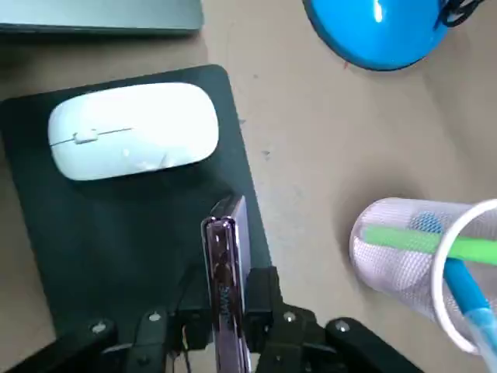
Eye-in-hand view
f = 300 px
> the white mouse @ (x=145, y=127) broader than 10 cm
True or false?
False
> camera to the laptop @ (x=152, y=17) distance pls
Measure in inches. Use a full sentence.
From the viewpoint of this photo, the laptop @ (x=152, y=17) is 7.5 in away.
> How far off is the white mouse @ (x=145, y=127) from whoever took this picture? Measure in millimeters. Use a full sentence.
The camera is separated from the white mouse @ (x=145, y=127) by 197 mm.
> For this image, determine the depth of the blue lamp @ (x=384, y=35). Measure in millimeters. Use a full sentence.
The blue lamp @ (x=384, y=35) lies at roughly 246 mm from the camera.
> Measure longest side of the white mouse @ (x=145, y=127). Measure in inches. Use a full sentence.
The length of the white mouse @ (x=145, y=127) is about 4.4 in.
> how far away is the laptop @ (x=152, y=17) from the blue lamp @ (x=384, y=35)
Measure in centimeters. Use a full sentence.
The actual distance between the blue lamp @ (x=384, y=35) and the laptop @ (x=152, y=17) is close to 18.3 cm.
